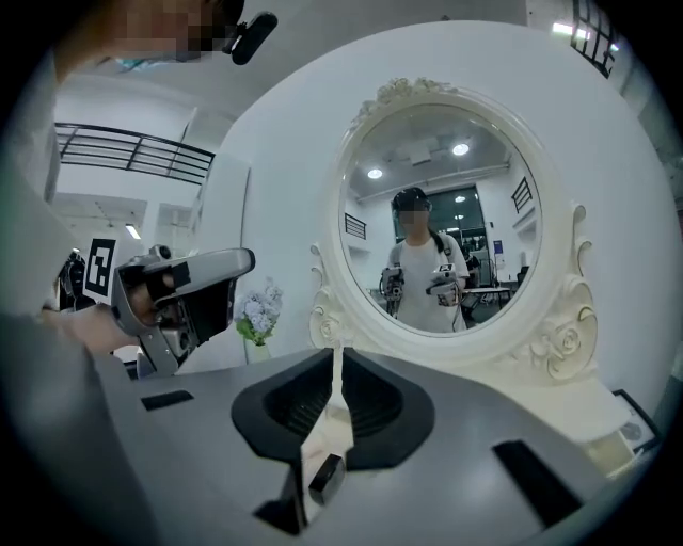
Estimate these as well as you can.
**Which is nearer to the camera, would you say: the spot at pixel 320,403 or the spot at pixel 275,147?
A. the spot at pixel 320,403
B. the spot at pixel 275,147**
A. the spot at pixel 320,403

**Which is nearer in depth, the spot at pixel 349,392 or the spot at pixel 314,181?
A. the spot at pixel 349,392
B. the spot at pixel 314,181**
A. the spot at pixel 349,392

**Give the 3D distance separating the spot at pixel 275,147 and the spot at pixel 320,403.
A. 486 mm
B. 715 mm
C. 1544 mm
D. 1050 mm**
D. 1050 mm

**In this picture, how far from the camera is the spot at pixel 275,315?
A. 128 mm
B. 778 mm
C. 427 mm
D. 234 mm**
C. 427 mm

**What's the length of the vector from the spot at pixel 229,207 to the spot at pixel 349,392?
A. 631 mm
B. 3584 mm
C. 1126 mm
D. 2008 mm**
C. 1126 mm

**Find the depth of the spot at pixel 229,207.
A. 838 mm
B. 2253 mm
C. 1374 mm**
A. 838 mm

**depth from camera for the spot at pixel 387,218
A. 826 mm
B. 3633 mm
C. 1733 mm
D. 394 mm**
D. 394 mm

